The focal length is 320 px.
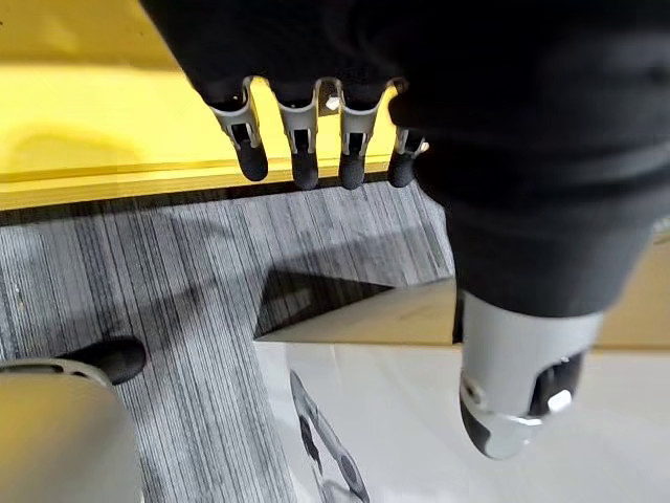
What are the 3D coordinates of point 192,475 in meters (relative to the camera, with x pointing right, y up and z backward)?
(-0.241, -0.340, -0.494)

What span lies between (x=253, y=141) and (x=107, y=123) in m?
0.286

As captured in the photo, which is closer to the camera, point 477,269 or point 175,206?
point 477,269

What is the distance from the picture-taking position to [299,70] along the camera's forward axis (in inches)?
2.89

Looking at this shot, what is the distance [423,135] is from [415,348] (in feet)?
0.633

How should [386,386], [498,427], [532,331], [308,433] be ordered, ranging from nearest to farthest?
1. [532,331]
2. [498,427]
3. [386,386]
4. [308,433]

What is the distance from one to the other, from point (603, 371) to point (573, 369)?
3.27 inches

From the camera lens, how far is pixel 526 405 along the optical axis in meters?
0.083

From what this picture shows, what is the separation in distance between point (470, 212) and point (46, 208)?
65.6 cm

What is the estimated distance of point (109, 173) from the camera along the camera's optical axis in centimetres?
31.8

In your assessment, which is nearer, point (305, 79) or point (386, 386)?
point (305, 79)

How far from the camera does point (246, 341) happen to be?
1.846 feet

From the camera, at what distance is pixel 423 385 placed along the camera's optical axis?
0.767ft

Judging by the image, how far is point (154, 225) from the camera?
1.796 feet

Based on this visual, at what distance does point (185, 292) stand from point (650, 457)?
1.905 feet

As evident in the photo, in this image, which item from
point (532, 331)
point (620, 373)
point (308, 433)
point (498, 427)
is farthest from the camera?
point (308, 433)

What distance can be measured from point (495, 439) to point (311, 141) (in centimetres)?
13.5

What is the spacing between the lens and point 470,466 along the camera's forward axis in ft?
0.696

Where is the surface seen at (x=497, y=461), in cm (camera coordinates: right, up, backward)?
(9.3, -12.2, -19.0)

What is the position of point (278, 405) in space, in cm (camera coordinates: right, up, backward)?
(-11.0, -24.4, -52.7)

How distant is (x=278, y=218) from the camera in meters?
0.641

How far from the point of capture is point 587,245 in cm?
5.6

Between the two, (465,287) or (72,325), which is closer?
(465,287)
